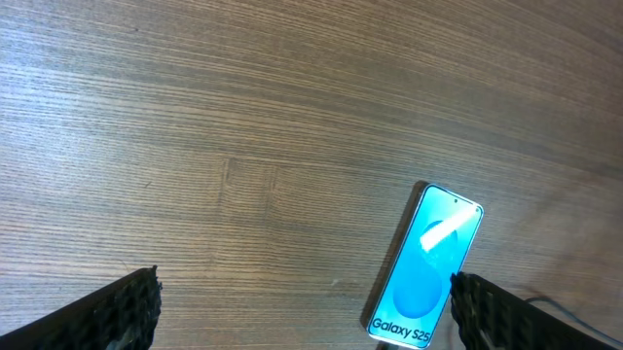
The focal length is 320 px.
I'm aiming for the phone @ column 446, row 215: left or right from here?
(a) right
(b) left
a
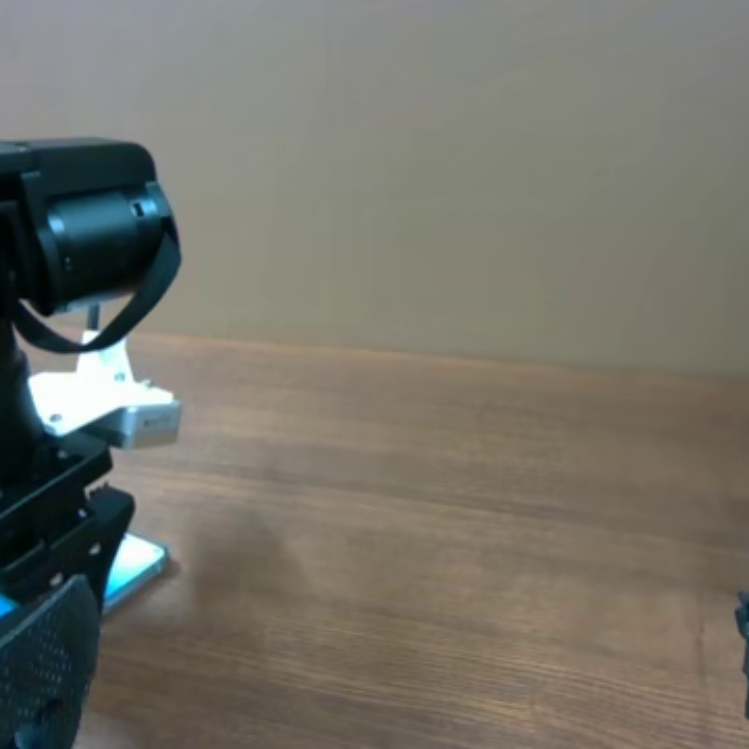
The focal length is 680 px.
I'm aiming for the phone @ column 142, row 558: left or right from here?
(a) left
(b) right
a
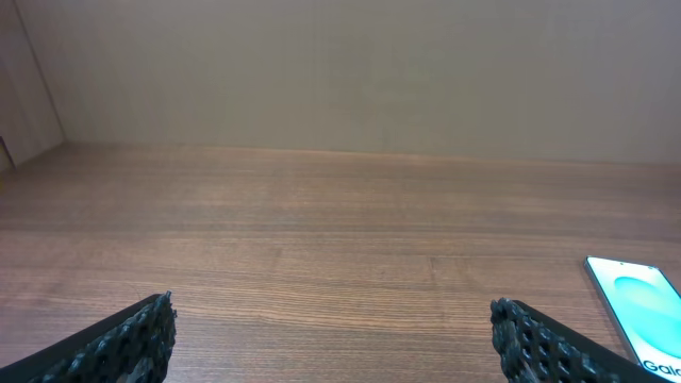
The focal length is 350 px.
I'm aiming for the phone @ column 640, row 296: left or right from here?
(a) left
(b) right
b
